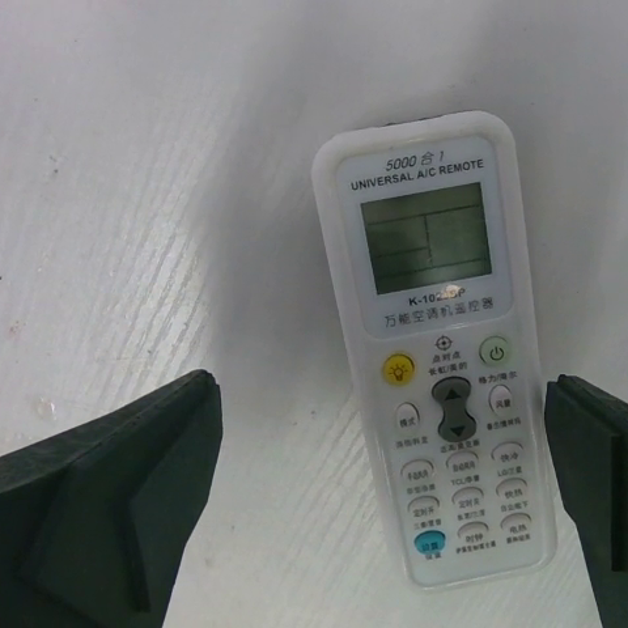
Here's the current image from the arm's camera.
**Question:** the white remote control at pixel 416,182, width
**Answer:** I'd put it at 4.8 centimeters.

**Question:** At what distance from the camera does the white remote control at pixel 416,182 appear?
**Answer:** 13.4 centimeters or so.

